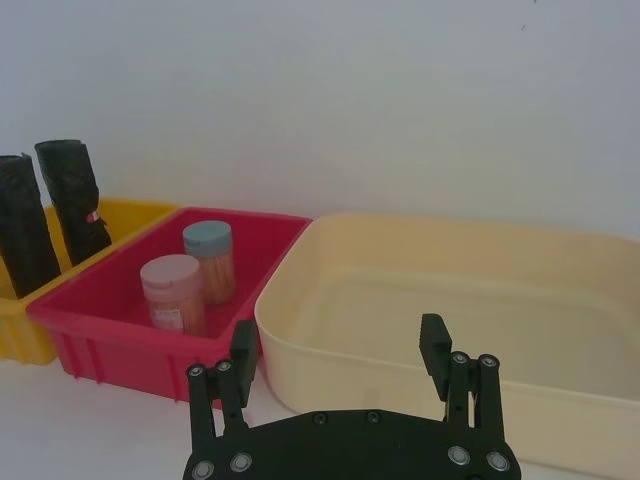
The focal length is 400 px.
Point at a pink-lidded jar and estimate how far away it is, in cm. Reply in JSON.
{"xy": [172, 277], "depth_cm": 32.8}
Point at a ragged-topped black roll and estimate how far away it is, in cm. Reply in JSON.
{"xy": [65, 164], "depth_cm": 41.7}
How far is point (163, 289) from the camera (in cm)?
32.4
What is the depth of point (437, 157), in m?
0.469
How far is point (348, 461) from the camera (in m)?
0.101
